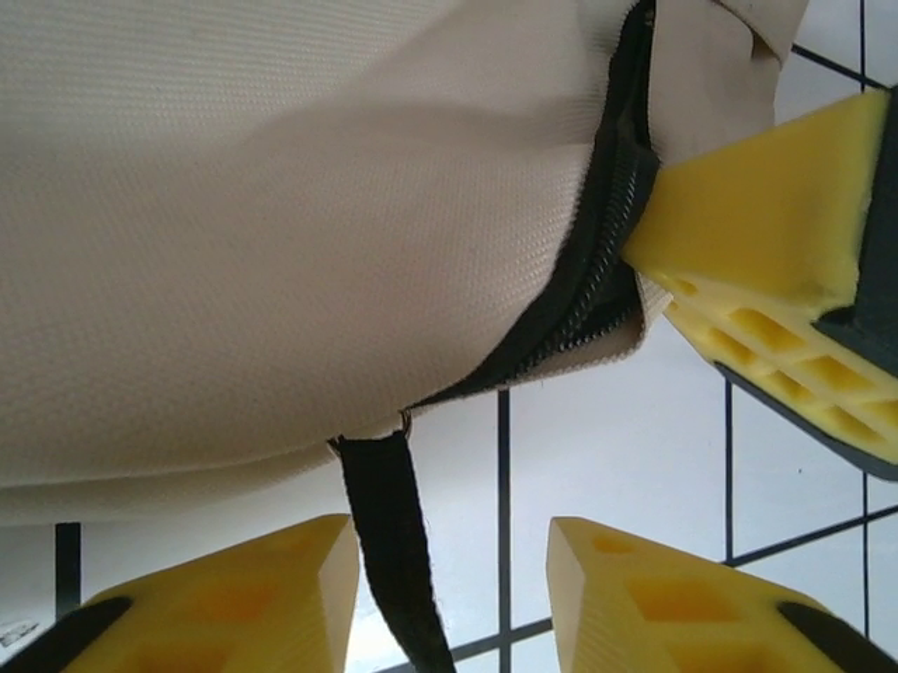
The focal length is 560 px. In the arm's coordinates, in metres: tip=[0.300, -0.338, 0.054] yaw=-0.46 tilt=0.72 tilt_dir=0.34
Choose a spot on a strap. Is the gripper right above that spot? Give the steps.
Strap: at (386, 548)
Where the gripper would land: (356, 488)
Error right in the picture ~ -0.013 m, after correcting for the viewing angle (in raw pixels, the point is right of the landing spot)
Error up in the picture ~ 0.001 m
Picture right, in the arm's axes = (cos(yaw), sin(yaw)) = (cos(-0.46), sin(-0.46)) = (0.896, -0.444)
Picture up, in the arm's axes = (-sin(yaw), cos(yaw)) = (0.444, 0.896)
Move = error right * picture right + error up * picture up = -0.013 * (0.896, -0.444) + 0.001 * (0.444, 0.896) = (-0.011, 0.007) m
Goal = tip + move = (0.300, -0.338) + (-0.011, 0.007) = (0.289, -0.331) m
Length of the move = sqrt((-0.011)**2 + 0.007**2) = 0.013 m
Lined up (within 0.02 m)? 0.013 < 0.02, so yes
